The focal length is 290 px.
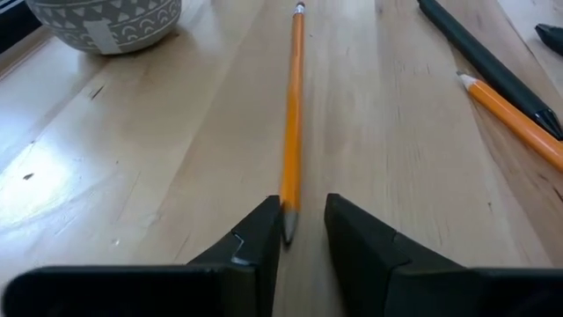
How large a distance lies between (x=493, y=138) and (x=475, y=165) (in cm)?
1.7

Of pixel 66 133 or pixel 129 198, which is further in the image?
pixel 66 133

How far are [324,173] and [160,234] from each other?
6.0cm

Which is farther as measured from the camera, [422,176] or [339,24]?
[339,24]

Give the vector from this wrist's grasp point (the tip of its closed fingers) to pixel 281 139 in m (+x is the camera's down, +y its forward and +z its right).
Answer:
(-0.028, 0.005, -0.011)

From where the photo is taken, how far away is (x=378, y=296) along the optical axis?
0.211 feet

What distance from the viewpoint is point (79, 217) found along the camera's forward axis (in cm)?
10.7

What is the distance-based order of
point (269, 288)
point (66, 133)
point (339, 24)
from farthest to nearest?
point (339, 24) > point (66, 133) > point (269, 288)

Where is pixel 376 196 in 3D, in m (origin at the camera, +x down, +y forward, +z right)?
(0.013, 0.099, 0.032)

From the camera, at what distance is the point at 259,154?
0.111 meters

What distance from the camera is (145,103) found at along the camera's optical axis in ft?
0.438

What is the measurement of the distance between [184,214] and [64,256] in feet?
0.147

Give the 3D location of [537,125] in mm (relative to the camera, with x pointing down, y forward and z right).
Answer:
(-13, 108, 97)

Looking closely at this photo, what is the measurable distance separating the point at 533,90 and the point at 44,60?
26.4cm

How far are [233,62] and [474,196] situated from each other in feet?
0.400

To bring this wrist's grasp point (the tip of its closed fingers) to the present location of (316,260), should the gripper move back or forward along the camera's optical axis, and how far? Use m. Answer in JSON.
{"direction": "back", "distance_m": 0.022}

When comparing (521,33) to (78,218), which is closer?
(78,218)

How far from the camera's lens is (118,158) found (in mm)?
115

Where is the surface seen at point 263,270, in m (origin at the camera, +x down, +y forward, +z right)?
(0.024, 0.063, -0.004)

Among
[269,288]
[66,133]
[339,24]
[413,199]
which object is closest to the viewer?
[269,288]

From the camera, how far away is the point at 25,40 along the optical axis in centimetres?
18.7

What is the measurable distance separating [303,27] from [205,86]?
7.1cm

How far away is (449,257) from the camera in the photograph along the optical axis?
0.085 m

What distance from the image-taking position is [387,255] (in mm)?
62

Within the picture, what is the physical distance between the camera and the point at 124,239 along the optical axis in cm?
9.5

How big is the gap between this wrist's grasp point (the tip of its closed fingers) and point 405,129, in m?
0.052

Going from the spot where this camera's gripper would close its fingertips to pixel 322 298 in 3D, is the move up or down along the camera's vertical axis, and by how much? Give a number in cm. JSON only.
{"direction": "down", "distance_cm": 2.1}
